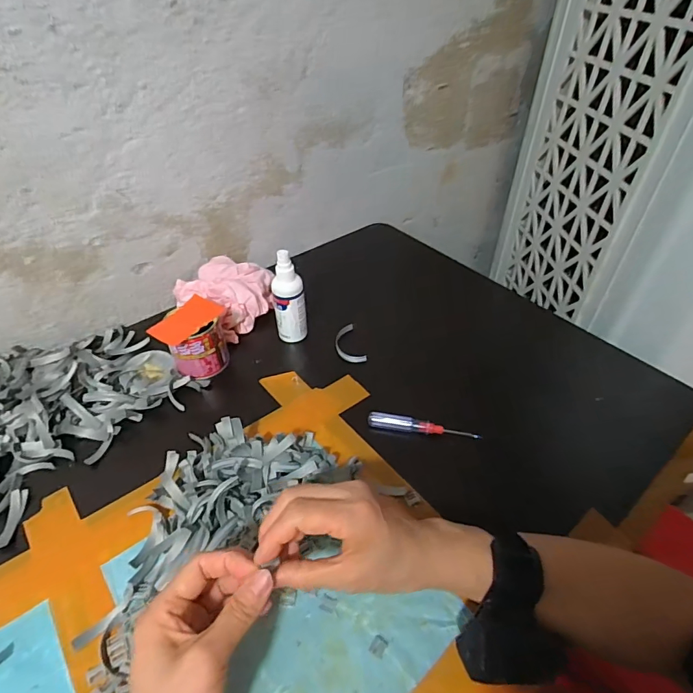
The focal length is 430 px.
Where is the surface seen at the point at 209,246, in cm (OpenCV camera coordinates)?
(-20.3, -14.8, 64.4)

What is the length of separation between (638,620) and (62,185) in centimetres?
67.8

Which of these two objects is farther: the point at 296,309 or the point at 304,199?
the point at 304,199

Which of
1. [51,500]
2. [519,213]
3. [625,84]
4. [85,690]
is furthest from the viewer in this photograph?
[519,213]

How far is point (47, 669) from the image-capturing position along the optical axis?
32.6 centimetres

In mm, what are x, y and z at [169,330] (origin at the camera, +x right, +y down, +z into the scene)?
(-202, -18, 493)

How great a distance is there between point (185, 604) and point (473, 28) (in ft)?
2.96

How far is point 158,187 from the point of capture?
0.55 meters

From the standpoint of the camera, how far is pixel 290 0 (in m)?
0.53

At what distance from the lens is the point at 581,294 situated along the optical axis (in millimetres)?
751

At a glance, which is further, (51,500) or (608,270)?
(608,270)

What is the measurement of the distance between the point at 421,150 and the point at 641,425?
0.60 m

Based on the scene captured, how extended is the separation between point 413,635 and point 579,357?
0.47 meters

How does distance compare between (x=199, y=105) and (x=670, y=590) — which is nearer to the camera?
(x=670, y=590)

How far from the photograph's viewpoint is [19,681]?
1.056 feet

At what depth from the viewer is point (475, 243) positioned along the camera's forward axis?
111.4 cm

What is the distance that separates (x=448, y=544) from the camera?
1.027 ft

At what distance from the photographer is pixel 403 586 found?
0.985ft

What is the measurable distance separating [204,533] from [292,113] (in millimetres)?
549

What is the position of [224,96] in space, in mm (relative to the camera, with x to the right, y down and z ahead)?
(-154, -315, 544)

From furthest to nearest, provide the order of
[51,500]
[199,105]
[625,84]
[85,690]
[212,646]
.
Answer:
[625,84] → [199,105] → [51,500] → [85,690] → [212,646]

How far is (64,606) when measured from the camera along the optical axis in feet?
1.17

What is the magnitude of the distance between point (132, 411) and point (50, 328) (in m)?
0.18
